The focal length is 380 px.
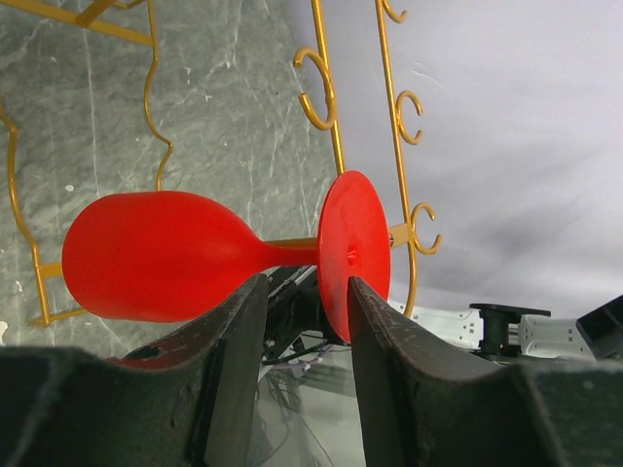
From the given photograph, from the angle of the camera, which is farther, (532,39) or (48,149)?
(532,39)

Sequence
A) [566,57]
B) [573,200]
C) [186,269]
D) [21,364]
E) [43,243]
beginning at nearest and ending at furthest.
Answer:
[21,364], [186,269], [43,243], [566,57], [573,200]

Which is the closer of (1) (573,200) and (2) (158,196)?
(2) (158,196)

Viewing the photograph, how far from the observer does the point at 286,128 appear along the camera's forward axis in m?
0.66

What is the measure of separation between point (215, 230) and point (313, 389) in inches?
44.04

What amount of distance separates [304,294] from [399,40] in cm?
46.2

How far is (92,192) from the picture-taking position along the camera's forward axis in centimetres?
40.5

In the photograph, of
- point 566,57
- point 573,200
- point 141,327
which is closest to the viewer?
point 141,327

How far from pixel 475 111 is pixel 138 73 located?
0.51 m

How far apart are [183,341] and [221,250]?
0.11 m

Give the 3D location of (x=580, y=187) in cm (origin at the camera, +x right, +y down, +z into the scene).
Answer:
(42.6, -7.7, 59.4)

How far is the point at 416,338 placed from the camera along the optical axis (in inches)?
3.42

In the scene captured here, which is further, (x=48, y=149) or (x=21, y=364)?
(x=48, y=149)

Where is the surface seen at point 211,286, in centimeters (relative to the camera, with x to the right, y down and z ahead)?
(-5.0, 2.5, 19.2)

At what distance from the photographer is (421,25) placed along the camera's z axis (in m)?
0.62

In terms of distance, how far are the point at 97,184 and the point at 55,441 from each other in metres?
0.44

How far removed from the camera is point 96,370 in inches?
1.42

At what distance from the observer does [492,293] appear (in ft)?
2.46

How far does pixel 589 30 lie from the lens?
513 millimetres

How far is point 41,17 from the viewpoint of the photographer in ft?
1.24

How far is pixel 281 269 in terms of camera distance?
640 mm

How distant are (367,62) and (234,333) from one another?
704 mm

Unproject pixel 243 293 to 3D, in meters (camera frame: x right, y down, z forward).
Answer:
(-0.021, 0.018, 0.117)
